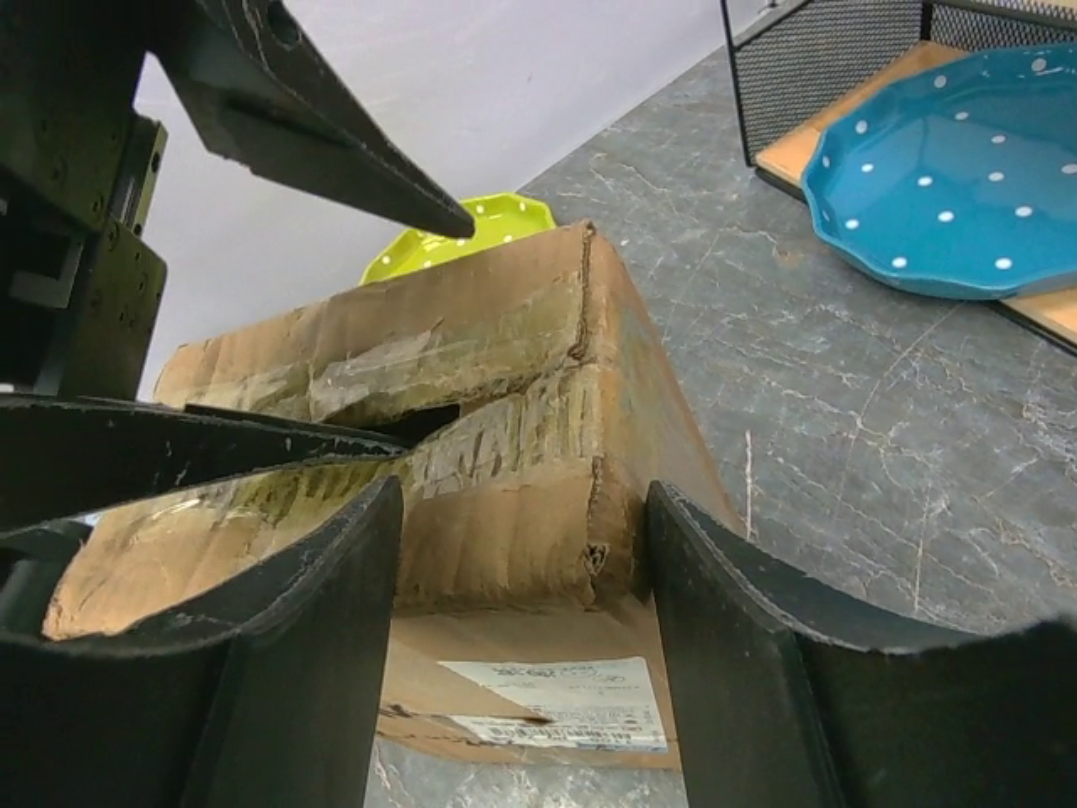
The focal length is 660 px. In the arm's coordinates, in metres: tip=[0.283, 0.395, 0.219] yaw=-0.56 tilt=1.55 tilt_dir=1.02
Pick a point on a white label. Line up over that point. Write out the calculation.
White label: pixel (599, 706)
Where the gripper would land: (527, 497)
Gap right in the picture ~ -0.009 m (measured in the arm's xy plane; from this camera angle, the point appears right of the landing spot)
Gap up in the picture ~ -0.025 m
Picture right, in the arm's axes = (cos(yaw), sin(yaw)) = (cos(-0.56), sin(-0.56)) = (0.847, -0.531)
Picture up, in the arm's axes = (-sin(yaw), cos(yaw)) = (0.531, 0.847)
Move = gap right * picture right + gap up * picture up = -0.009 * (0.847, -0.531) + (-0.025) * (0.531, 0.847) = (-0.021, -0.016) m
New position = tip + move = (0.283, 0.395) + (-0.021, -0.016) = (0.262, 0.379) m
Length of the move = sqrt((-0.021)**2 + (-0.016)**2) = 0.026 m
Lined up to begin with (within 0.02 m)? 0.026 >= 0.02, so no
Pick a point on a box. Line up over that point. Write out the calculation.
Box: pixel (517, 354)
Where the gripper would land: (527, 497)
Gap right in the picture ~ 0.003 m
Gap up in the picture ~ 0.033 m
Picture right, in the arm's axes = (cos(yaw), sin(yaw)) = (cos(-0.56), sin(-0.56)) = (0.847, -0.531)
Picture up, in the arm's axes = (-sin(yaw), cos(yaw)) = (0.531, 0.847)
Move = gap right * picture right + gap up * picture up = 0.003 * (0.847, -0.531) + 0.033 * (0.531, 0.847) = (0.020, 0.026) m
New position = tip + move = (0.283, 0.395) + (0.020, 0.026) = (0.303, 0.421) m
Length of the move = sqrt(0.020**2 + 0.026**2) = 0.033 m
Lined up to begin with (within 0.02 m)? 0.033 >= 0.02, so no
